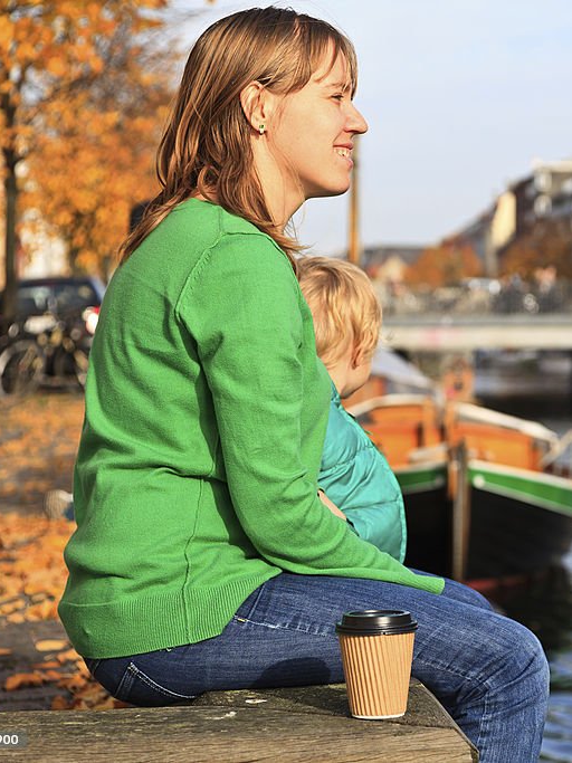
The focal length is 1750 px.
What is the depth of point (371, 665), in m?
2.738
